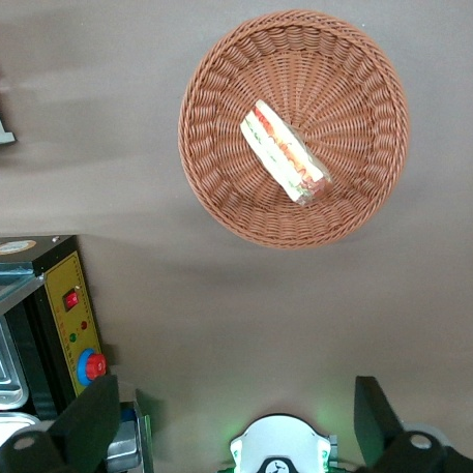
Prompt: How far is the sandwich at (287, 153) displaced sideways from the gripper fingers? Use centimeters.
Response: 3.4 cm right

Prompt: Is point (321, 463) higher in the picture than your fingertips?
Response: no

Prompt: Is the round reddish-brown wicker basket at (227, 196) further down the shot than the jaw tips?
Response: no

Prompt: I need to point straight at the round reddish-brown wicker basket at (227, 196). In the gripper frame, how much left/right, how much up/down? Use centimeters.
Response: 4.6 cm left, 6.5 cm up

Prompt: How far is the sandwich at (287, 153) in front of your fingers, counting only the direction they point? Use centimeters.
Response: 33.4 cm

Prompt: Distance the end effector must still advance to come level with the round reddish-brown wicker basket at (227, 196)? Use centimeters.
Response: 42.6 cm

